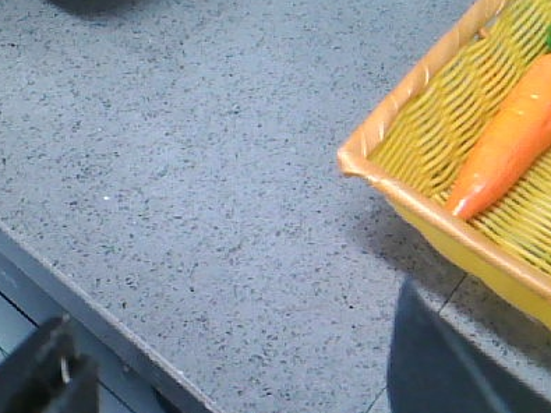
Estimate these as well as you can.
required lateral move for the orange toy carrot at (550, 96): Right.
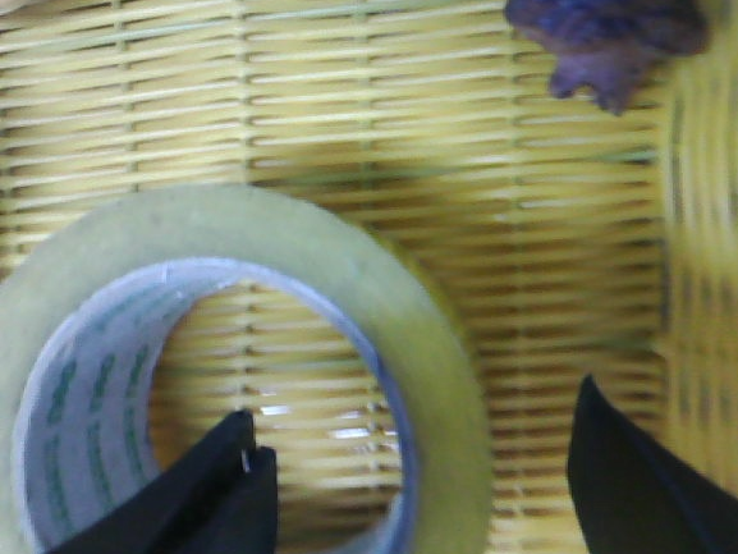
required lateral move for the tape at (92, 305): Left.
